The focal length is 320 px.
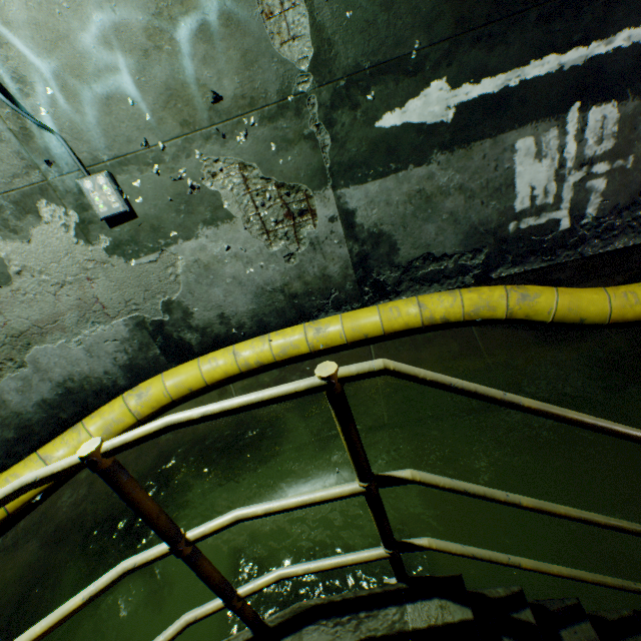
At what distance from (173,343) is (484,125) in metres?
4.36

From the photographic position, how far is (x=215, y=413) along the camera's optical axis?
93 centimetres

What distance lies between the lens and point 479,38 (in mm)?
2854

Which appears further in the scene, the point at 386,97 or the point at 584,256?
the point at 584,256

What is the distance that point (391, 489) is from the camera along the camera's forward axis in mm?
2875

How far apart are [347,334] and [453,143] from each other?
7.74ft

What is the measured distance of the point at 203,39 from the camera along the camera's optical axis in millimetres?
2711

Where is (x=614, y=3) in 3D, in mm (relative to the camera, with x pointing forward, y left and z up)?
(2723, -2497, 2693)

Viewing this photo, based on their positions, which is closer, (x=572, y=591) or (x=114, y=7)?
(x=572, y=591)

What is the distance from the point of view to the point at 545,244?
151 inches

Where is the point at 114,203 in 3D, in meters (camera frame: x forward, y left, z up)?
(3.24, 2.08, 1.18)

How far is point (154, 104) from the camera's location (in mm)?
2992

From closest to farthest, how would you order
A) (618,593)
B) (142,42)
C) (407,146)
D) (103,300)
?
(618,593) < (142,42) < (407,146) < (103,300)

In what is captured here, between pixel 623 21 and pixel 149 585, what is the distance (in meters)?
6.39

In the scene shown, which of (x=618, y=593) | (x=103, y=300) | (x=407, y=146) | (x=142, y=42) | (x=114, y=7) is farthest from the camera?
(x=103, y=300)

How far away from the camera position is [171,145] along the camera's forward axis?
324 centimetres

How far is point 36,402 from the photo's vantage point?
360cm

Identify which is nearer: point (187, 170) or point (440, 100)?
point (440, 100)

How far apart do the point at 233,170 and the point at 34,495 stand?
156 inches

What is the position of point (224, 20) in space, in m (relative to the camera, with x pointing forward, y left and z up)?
(2.63, 0.79, 2.46)

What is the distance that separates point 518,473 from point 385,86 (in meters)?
3.69

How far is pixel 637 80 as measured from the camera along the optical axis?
302 centimetres

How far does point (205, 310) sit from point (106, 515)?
95.4 inches
